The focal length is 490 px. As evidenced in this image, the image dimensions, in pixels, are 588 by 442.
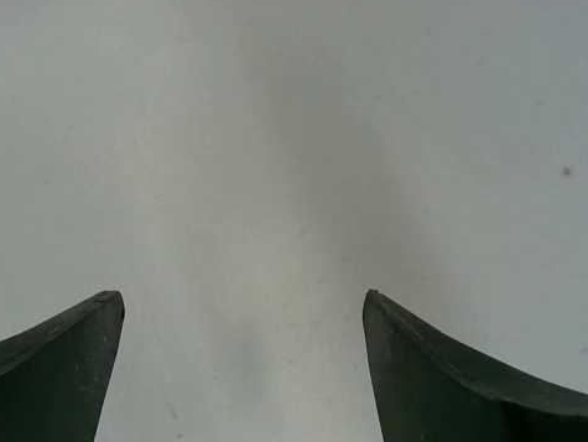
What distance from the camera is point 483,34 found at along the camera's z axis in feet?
1.22

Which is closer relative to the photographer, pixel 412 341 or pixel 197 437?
pixel 412 341

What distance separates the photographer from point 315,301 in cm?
31.5

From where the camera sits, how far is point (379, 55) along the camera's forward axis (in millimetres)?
357

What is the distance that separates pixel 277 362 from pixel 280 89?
0.604 feet

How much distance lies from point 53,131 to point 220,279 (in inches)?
5.86

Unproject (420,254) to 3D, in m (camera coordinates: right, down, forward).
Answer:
(0.084, 0.023, 0.330)

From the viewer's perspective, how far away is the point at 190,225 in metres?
0.31

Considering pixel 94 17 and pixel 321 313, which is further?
pixel 94 17

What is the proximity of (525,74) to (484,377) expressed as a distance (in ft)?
1.12

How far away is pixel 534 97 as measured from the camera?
36.5 cm

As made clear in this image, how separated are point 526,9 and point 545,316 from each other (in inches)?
8.91

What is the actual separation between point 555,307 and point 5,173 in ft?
1.24

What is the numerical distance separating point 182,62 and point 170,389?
0.718ft

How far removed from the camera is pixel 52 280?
29.6 cm

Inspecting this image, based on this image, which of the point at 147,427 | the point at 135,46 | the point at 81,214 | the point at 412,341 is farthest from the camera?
the point at 135,46

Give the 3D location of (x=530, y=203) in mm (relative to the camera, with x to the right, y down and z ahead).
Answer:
(164, -12, 348)

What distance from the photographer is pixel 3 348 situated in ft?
0.30

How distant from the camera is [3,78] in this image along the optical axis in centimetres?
31.9

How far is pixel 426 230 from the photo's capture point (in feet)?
1.10

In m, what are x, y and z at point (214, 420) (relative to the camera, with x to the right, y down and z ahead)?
(-0.049, 0.124, 0.291)

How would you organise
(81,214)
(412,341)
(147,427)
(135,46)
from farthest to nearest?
(135,46), (81,214), (147,427), (412,341)

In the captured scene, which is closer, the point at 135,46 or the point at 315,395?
the point at 315,395
